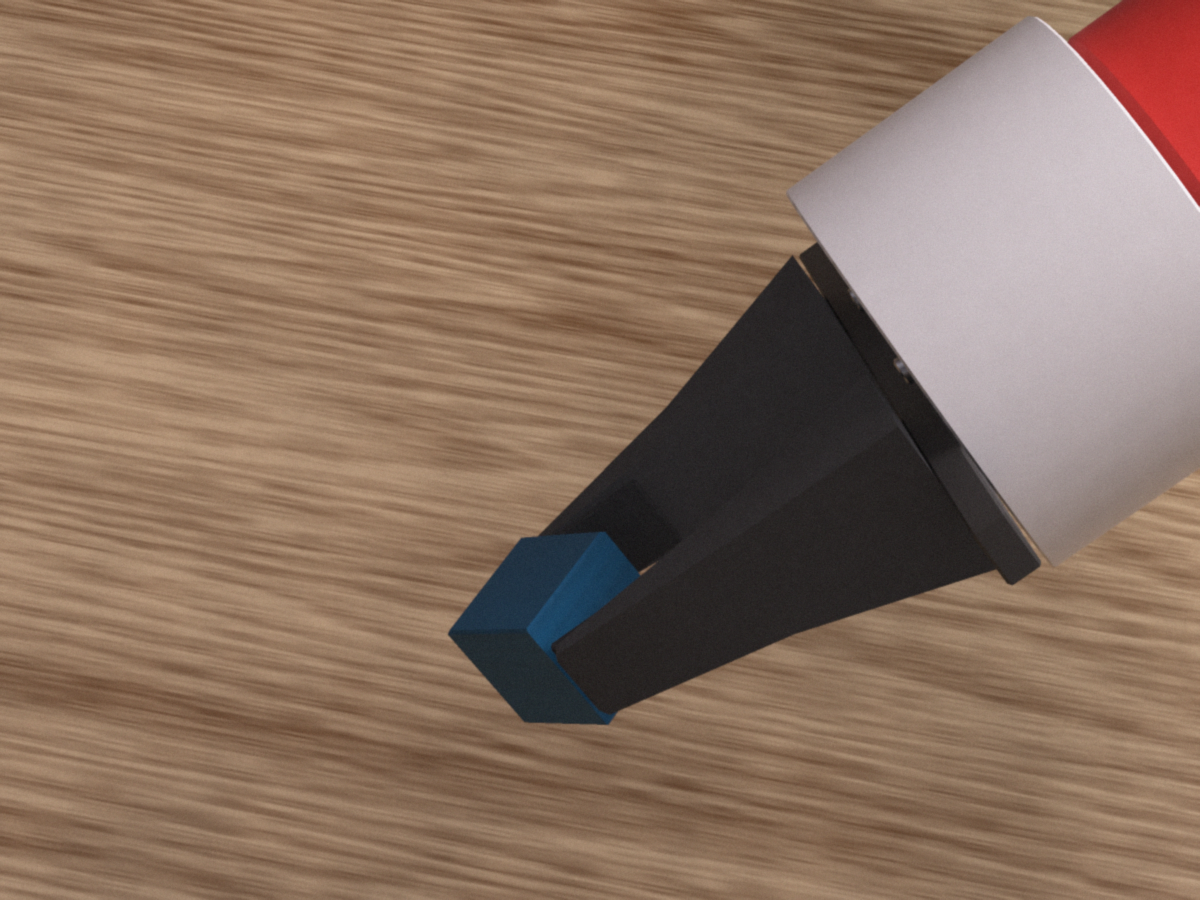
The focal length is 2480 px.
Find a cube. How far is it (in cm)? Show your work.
Location: (537, 617)
Edges: (524, 721), (555, 535)
Apparent span = √((555 − 524)² + (721 − 535)²) = 189 px
Physical span ≈ 3.4 cm
Depth = focal length × physical span / apparent span = 2480 × 3.4 / 189 = 44.6 cm
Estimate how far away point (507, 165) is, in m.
0.724
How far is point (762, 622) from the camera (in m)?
0.401
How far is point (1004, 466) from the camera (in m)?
0.384
